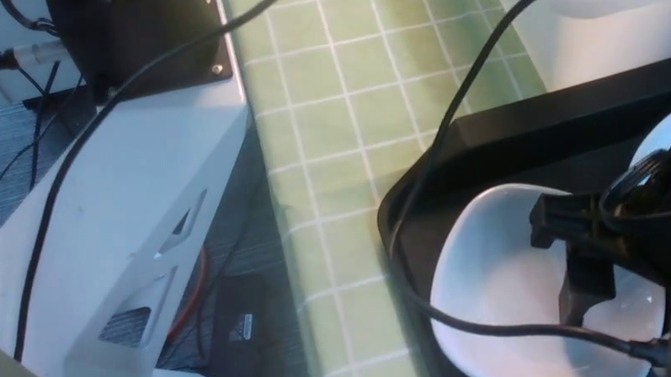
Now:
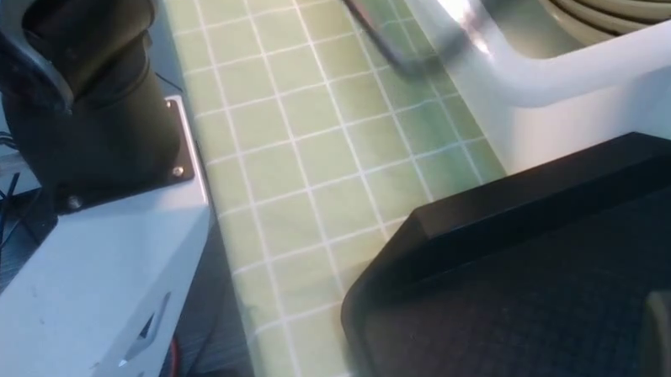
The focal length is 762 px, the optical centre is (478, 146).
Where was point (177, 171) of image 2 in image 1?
[216, 69]
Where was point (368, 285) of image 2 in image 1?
[404, 192]
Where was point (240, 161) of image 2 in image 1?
[278, 63]
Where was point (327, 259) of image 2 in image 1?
[363, 165]
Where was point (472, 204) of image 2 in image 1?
[512, 117]
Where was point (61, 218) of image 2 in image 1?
[100, 109]
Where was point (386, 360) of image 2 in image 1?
[418, 266]
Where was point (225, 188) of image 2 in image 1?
[262, 89]
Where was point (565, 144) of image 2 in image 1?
[611, 62]
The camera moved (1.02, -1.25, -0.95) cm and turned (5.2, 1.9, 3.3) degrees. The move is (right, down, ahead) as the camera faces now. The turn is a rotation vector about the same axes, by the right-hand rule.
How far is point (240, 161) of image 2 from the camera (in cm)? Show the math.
In image 1: (278, 63)
Lens distortion: small
Without the rotation = (278, 63) rotated by (-5.2, -1.9, -3.3) degrees = (249, 144)
Parallax in y = 144 - 161 = -17 px
Pixels from centre = 144 - 146 = -2 px
Depth = (focal length * move down - pixels from centre * move ahead) / parallax = (762 * (-1.25) - (-2) * (-0.95)) / (-17) = (-952.5 - 1.9) / (-17) = -954.4 / (-17) = 56.1 cm
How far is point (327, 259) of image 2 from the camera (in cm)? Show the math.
In image 1: (363, 165)
Lens distortion: small
Without the rotation = (363, 165) rotated by (-5.2, -1.9, -3.3) degrees = (339, 242)
Parallax in y = 242 - 259 = -17 px
Pixels from centre = 242 - 146 = 96 px
Depth = (focal length * move down - pixels from centre * move ahead) / parallax = (762 * (-1.25) - 96 * (-0.95)) / (-17) = (-952.5 - (-91.2)) / (-17) = -861.3 / (-17) = 50.7 cm
